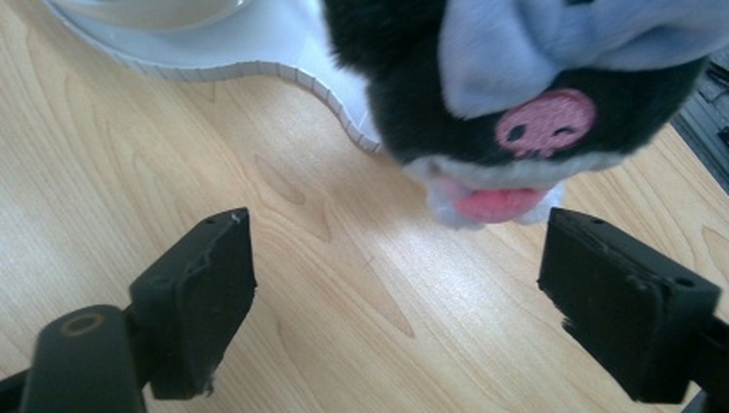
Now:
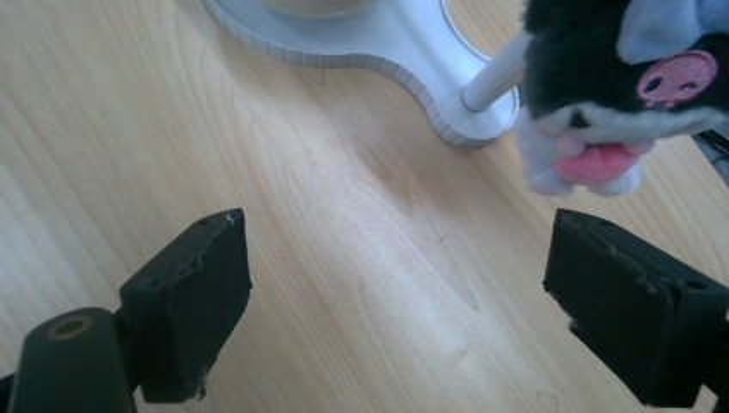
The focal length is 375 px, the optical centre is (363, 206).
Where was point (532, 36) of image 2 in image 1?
[356, 73]
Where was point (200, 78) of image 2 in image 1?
[67, 111]
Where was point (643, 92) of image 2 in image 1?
[507, 141]
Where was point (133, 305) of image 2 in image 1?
on the gripper
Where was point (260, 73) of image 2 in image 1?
[138, 96]
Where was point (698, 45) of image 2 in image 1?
[558, 85]
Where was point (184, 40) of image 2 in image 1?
[42, 67]
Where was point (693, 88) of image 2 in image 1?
[571, 133]
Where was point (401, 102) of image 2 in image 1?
[309, 110]
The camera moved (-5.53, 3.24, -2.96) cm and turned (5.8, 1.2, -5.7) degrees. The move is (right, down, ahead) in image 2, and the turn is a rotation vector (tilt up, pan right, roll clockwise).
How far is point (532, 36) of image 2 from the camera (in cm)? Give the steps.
Same point in image 1: (356, 73)
Lens distortion: small
Corrected for the turn = (356, 73) rotated by (-5.8, -1.2, 5.7) degrees = (359, 114)
Shift in x = 359 - 532 = -173 px
Pixels from centre = 359 - 363 = -4 px
Depth = (focal length · move right - pixels from centre · move ahead) / shift = (375 · (-5.53) - (-4) · (-2.96)) / (-173) = (-2073.75 - 11.84) / (-173) = -2085.59 / (-173) = 12.1 cm
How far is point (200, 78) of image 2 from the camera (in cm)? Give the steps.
Same point in image 1: (67, 111)
Lens distortion: small
Corrected for the turn = (67, 111) rotated by (-5.8, -1.2, 5.7) degrees = (70, 120)
Shift in x = 70 - 200 = -130 px
Pixels from centre = 70 - 363 = -293 px
Depth = (focal length · move right - pixels from centre · move ahead) / shift = (375 · (-5.53) - (-293) · (-2.96)) / (-130) = (-2073.75 - 867.28) / (-130) = -2941.03 / (-130) = 22.6 cm
